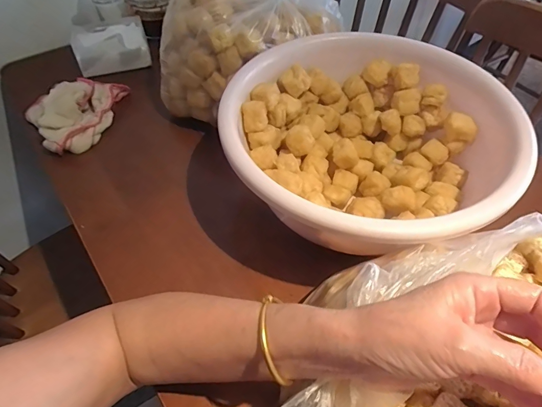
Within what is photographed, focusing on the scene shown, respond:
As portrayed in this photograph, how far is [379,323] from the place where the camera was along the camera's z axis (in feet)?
0.714

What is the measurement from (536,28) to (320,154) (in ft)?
1.345

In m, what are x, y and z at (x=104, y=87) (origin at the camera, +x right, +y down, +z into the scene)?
(-0.271, -0.189, 0.623)

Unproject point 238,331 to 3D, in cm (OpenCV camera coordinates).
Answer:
(-2.3, 9.1, 27.1)

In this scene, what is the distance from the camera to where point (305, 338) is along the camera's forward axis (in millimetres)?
241

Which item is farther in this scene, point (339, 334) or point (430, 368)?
point (339, 334)

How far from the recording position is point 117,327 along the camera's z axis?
305 millimetres

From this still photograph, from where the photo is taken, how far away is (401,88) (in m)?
0.516

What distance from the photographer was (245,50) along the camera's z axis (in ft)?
1.647

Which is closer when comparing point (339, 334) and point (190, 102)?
point (339, 334)

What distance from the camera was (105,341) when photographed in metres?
0.292

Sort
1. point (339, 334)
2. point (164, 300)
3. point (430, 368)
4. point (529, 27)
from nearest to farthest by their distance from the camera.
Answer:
point (430, 368) < point (339, 334) < point (164, 300) < point (529, 27)

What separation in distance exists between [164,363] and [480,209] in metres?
0.304

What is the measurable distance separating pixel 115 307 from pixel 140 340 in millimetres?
45

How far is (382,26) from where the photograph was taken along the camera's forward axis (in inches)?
33.65

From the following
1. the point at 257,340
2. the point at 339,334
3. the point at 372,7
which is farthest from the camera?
the point at 372,7

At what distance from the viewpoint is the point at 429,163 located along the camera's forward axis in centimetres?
49.4

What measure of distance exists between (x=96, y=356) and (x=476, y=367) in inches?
9.79

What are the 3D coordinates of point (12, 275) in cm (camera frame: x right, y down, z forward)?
(-54.6, 15.2, 80.8)

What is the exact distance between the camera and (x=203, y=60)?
1.670 ft

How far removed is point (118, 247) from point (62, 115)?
0.768 ft

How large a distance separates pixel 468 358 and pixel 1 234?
1.170 m

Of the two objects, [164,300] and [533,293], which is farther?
[164,300]
